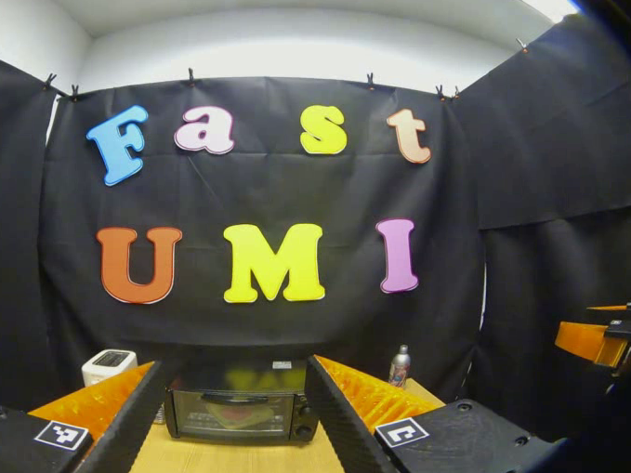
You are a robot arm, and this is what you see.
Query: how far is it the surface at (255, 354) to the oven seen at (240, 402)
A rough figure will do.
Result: Approximately 40cm.
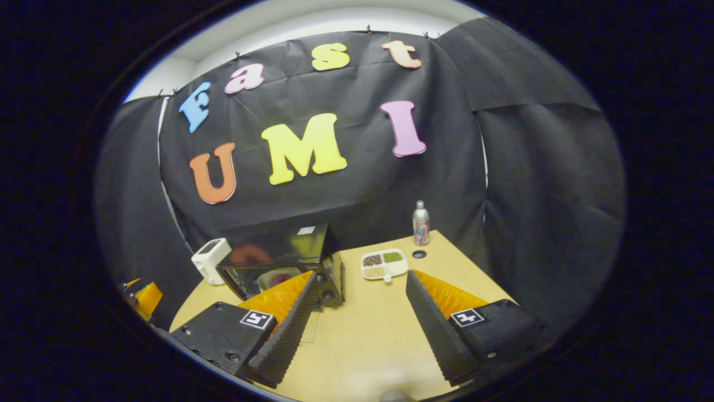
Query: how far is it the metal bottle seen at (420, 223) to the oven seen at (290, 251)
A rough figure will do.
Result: Approximately 46cm.
